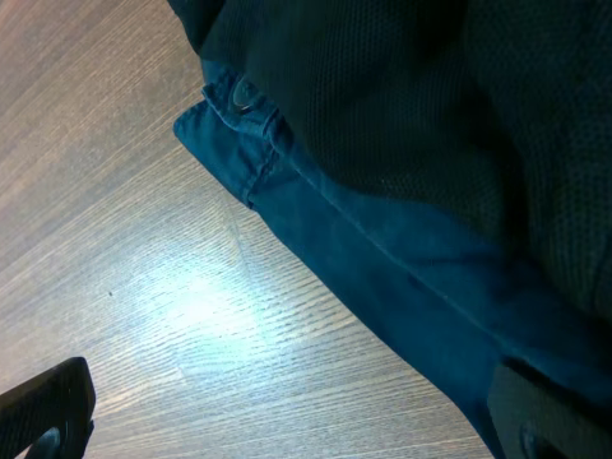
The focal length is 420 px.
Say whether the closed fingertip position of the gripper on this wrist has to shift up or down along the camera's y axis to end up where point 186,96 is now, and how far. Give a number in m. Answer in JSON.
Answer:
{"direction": "up", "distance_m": 0.122}

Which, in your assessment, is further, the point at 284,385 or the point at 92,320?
the point at 92,320

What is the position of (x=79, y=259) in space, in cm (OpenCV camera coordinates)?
(-17.7, 2.3, 31.9)

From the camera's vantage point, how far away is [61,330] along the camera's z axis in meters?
0.328

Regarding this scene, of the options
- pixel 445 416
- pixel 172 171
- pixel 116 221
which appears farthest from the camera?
pixel 116 221

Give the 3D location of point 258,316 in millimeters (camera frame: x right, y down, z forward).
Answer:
(-28, 51, 241)

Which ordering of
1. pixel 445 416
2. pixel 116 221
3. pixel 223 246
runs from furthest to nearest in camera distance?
pixel 116 221 → pixel 223 246 → pixel 445 416

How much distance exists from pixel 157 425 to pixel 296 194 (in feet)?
0.768

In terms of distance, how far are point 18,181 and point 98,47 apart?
14.5 cm

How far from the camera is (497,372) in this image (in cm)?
9.3

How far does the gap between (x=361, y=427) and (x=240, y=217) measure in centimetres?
13.3

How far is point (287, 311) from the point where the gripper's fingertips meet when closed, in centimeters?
13.8

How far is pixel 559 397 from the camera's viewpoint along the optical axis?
0.074 meters

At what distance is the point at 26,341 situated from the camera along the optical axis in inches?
13.87

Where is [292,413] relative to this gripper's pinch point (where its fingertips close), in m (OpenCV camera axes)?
(-0.006, 0.068, 0.136)

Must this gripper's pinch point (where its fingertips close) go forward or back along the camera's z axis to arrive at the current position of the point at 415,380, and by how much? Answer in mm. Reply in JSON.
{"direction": "forward", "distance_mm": 105}

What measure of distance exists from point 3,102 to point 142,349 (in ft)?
0.901

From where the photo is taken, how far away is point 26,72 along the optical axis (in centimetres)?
35.7

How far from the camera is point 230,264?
0.251 m

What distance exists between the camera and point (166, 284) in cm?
27.5

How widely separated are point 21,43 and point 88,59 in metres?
0.101

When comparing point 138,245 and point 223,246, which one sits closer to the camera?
point 223,246

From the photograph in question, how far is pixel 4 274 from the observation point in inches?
14.56

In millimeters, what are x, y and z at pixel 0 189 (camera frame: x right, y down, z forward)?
(-281, -37, 374)

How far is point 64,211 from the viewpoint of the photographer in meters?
0.329

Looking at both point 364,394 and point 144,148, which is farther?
point 144,148
